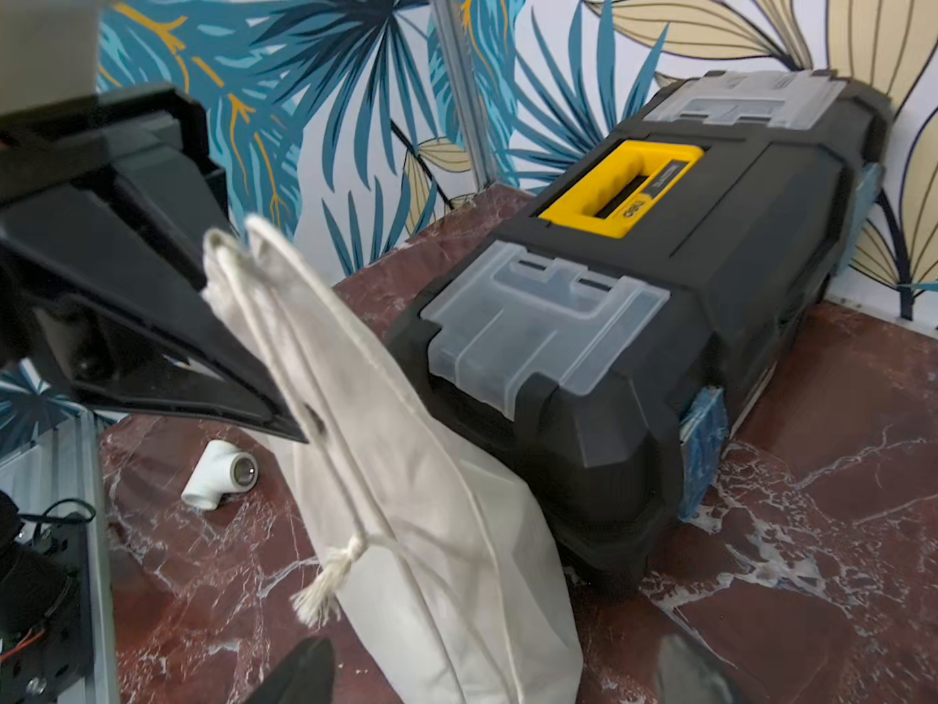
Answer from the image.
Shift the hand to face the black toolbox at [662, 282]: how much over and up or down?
Right: 94 mm, up: 28 mm
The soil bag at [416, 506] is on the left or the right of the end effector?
Left
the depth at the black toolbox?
258 mm
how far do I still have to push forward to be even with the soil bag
47 mm
